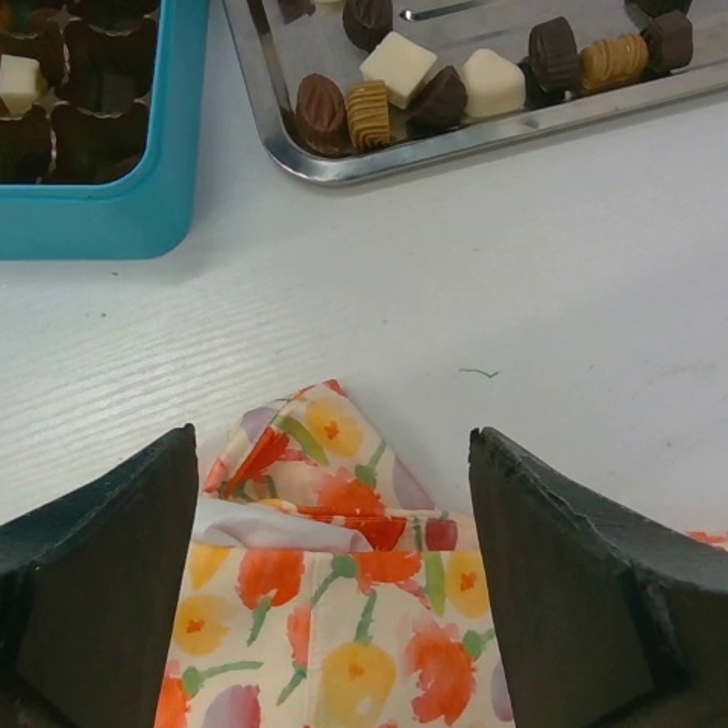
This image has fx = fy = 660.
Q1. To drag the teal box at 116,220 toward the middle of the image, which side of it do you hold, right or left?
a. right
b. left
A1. a

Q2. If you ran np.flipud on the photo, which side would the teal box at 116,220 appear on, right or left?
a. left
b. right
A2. a

